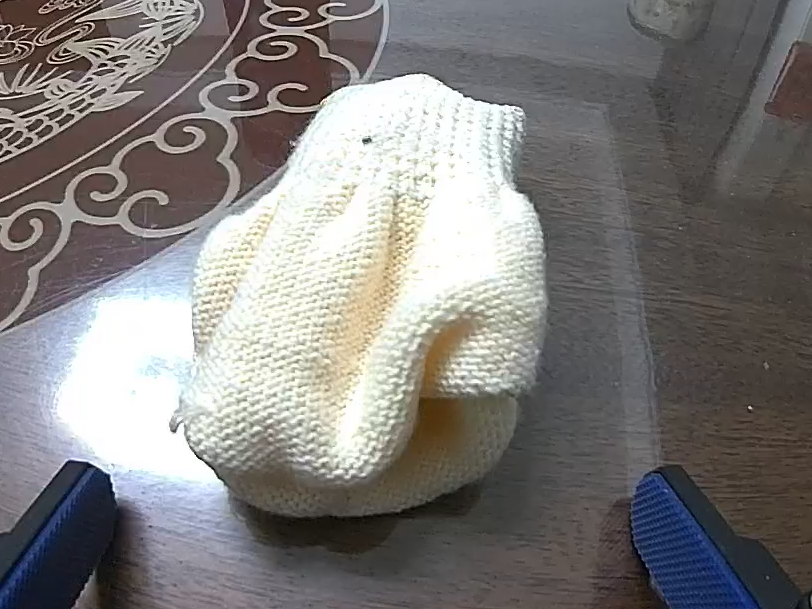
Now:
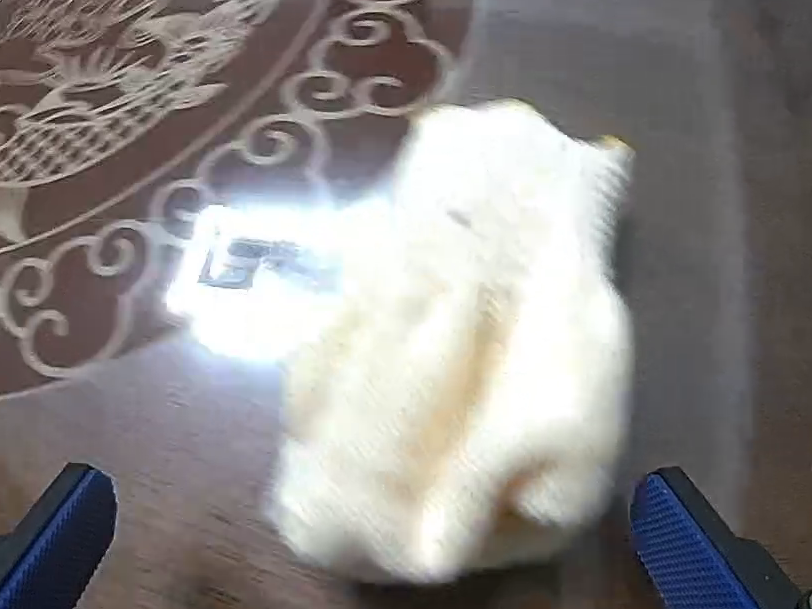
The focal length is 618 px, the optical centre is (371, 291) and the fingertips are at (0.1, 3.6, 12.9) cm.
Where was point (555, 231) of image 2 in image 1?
[463, 153]
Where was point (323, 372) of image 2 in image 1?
[234, 271]
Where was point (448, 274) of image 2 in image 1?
[359, 180]
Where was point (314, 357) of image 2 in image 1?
[225, 258]
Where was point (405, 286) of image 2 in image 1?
[316, 191]
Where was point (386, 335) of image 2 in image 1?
[299, 231]
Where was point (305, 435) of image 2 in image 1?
[216, 332]
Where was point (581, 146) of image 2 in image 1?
[483, 104]
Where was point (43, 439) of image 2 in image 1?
out of view
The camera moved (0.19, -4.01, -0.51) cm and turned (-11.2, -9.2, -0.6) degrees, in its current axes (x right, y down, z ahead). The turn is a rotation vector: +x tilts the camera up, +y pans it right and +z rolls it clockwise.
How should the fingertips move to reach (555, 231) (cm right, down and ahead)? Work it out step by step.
Match in image 1: (463, 153)
Lens distortion: small
With the camera's turn undone = (463, 153) rotated by (11.2, 9.2, 0.6) degrees = (581, 11)
Shift in y = 11 − 231 = -220 px
Pixels from centre = 11 − 291 = -280 px
Depth = (focal length × move down − pixels from centre × move ahead) ÷ shift = (618 × (-4.01) − (-280) × (-0.51)) ÷ (-220) = (-2478.18 − 142.8) ÷ (-220) = -2620.98 ÷ (-220) = 11.9 cm
Right of the camera ≈ 3.7 cm
Down from the camera ≈ -1.2 cm
From the fingertips = (right, down, depth) − fingertips = (3.7, -1.2, 11.9) − (0.1, 3.6, 12.9) = (3.6, -4.8, -1.0) cm
Between the fingers? no
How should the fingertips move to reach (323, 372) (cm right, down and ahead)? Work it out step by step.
Match in image 1: (234, 271)
Lens distortion: small
With the camera's turn undone = (234, 271) rotated by (11.2, 9.2, 0.6) degrees = (334, 148)
Shift in y = 148 − 372 = -224 px
Pixels from centre = 148 − 291 = -143 px
Depth = (focal length × move down − pixels from centre × move ahead) ÷ shift = (618 × (-4.01) − (-143) × (-0.51)) ÷ (-224) = (-2478.18 − 72.93) ÷ (-224) = -2551.11 ÷ (-224) = 11.4 cm
Right of the camera = (x − centre x) × depth ÷ focal length = (323 − 371) × 11.4 ÷ 618 = -0.9 cm
Down from the camera = (y − centre y) × depth ÷ focal length = (372 − 291) × 11.4 ÷ 618 = 1.5 cm
From the fingertips = (right, down, depth) − fingertips = (-0.9, 1.5, 11.4) − (0.1, 3.6, 12.9) = (-1.0, -2.1, -1.5) cm
Between the fingers? no
